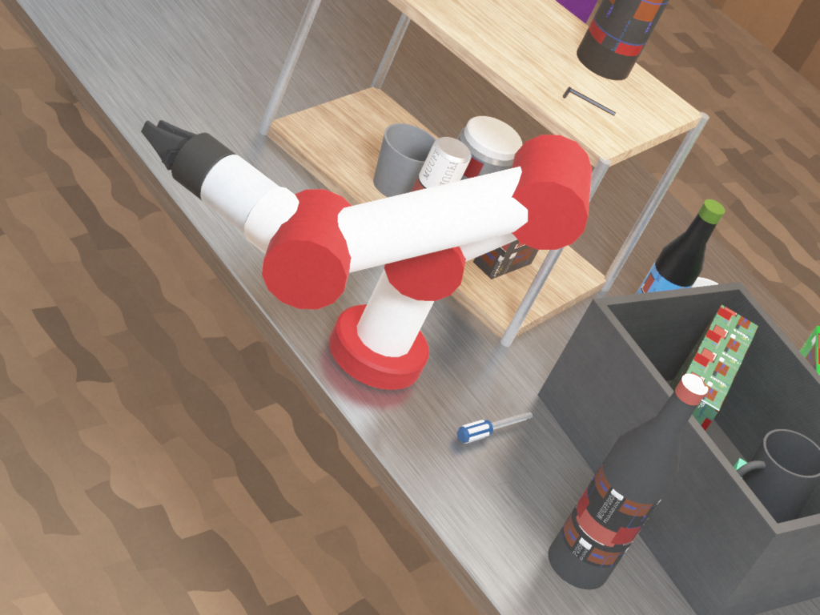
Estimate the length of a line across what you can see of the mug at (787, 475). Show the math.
Real size ≈ 8.0 cm
Edges: (757, 450), (810, 494)
Apparent size = √((810 - 757)² + (494 - 450)²) = 69 px
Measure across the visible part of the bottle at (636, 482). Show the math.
Real size ≈ 7.4 cm
Edges: (604, 460), (660, 498)
Apparent size = √((660 - 604)² + (498 - 460)²) = 68 px
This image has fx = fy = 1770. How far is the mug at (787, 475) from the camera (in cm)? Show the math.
Depth = focal length × real size / apparent size = 1770 × 8.0 / 69 = 205.2 cm
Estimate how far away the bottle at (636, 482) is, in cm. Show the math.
Depth = focal length × real size / apparent size = 1770 × 7.4 / 68 = 192.6 cm
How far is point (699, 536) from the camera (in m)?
2.052
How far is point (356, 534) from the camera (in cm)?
282.4
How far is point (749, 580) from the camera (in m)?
2.016
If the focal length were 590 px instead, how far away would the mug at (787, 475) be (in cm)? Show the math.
Depth = focal length × real size / apparent size = 590 × 8.0 / 69 = 68.4 cm
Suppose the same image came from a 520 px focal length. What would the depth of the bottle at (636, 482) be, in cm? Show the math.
Depth = focal length × real size / apparent size = 520 × 7.4 / 68 = 56.6 cm
